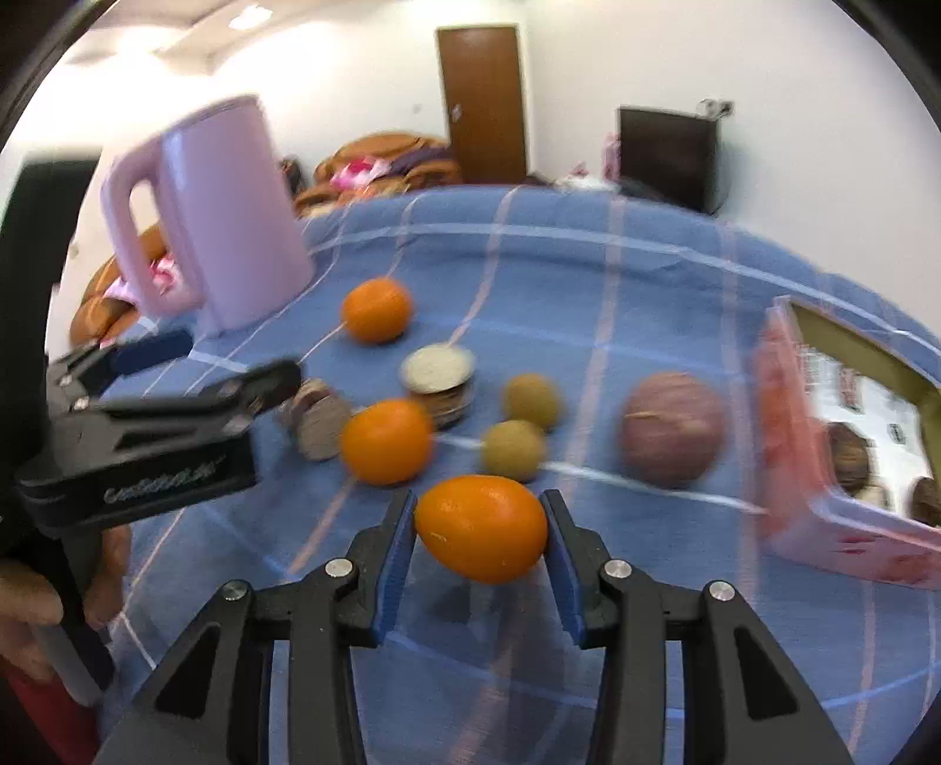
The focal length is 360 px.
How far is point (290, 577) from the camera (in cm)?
12.4
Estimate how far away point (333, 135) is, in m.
2.87
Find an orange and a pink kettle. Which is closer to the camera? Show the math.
Orange: pixel (485, 527), depth ≈ 9.3 cm
Pink kettle: pixel (230, 229), depth ≈ 22.9 cm
Depths: 9.3 < 22.9
Answer: orange
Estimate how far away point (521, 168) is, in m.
3.52
